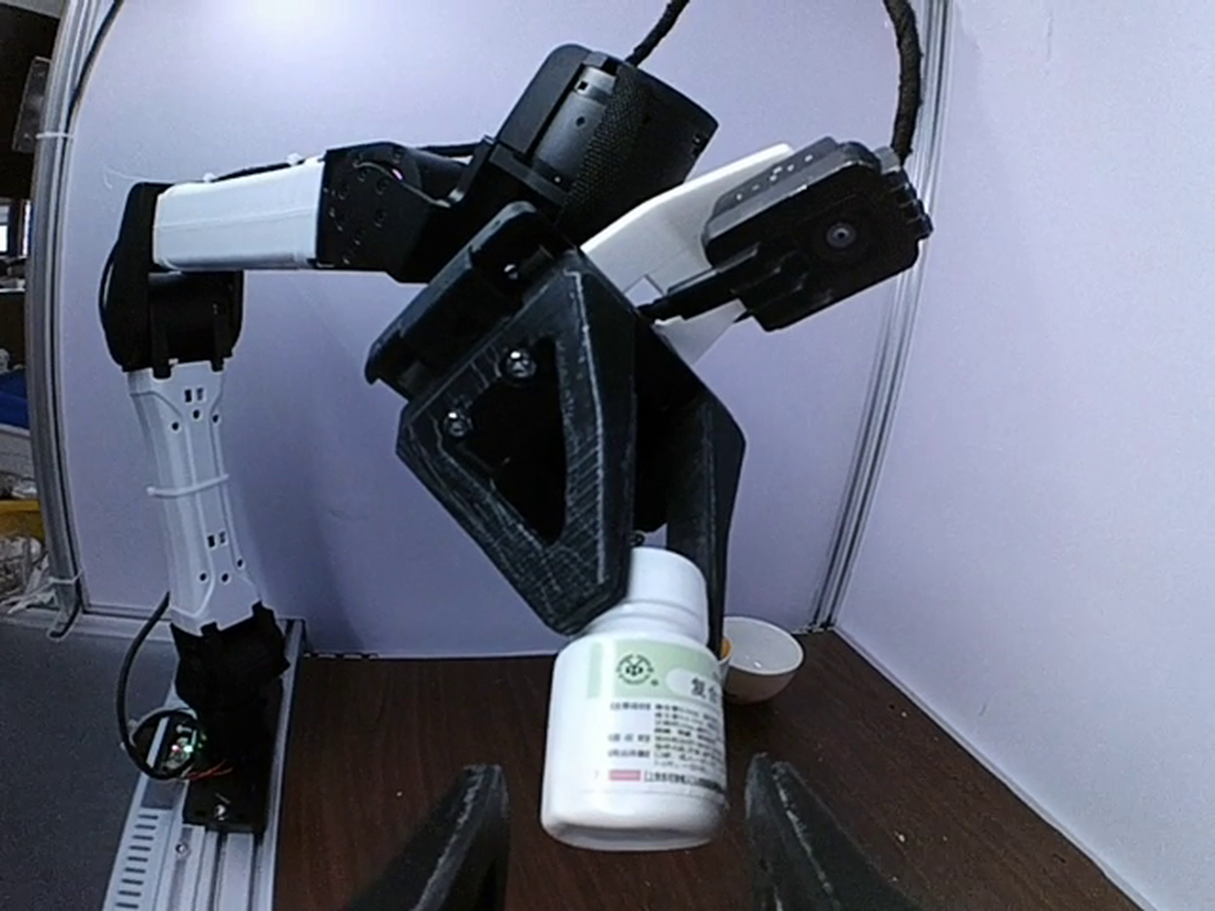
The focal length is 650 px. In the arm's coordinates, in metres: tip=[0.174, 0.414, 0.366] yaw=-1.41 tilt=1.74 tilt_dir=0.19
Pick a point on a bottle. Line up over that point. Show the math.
Bottle: at (635, 758)
Where the gripper would land: (627, 795)
Gap right in the image: about -0.001 m
Gap up in the image: about -0.002 m
Image right, in the arm's axes = (cos(yaw), sin(yaw)) = (cos(-1.41), sin(-1.41)) = (0.160, -0.987)
Image up, in the arm's axes = (-sin(yaw), cos(yaw)) = (0.987, 0.160)
Move = gap right * image right + gap up * image up = -0.001 * (0.160, -0.987) + (-0.002) * (0.987, 0.160) = (-0.002, 0.001) m
Target = tip + move = (0.174, 0.414) + (-0.002, 0.001) = (0.172, 0.415) m
Distance to move = sqrt((-0.002)^2 + 0.001^2) = 0.002 m
Lined up before moving (within 0.02 m)? 0.002 < 0.02, so yes
